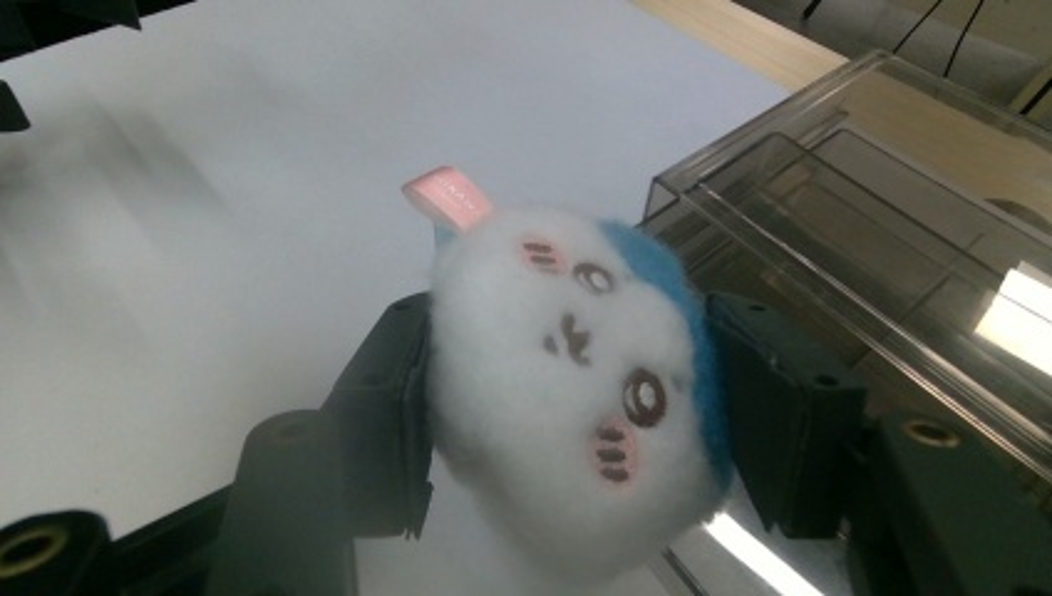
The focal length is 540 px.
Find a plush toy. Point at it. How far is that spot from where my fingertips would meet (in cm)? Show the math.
Where the fingertips would meet: at (567, 329), depth ≈ 11.2 cm
Plush toy: at (574, 398), depth ≈ 8.0 cm
Ahead = object depth − fingertip depth = 8.0 − 11.2 = -3.2 cm
Right of the fingertips ≈ -0.2 cm
Down from the fingertips ≈ 0.8 cm
Total distance = √(ahead² + right² + down²) = √((-3.2)² + (-0.2)² + 0.8²) = 3.3 cm
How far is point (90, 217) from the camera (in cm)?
31.8
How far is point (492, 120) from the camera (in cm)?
35.7
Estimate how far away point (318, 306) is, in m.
0.278
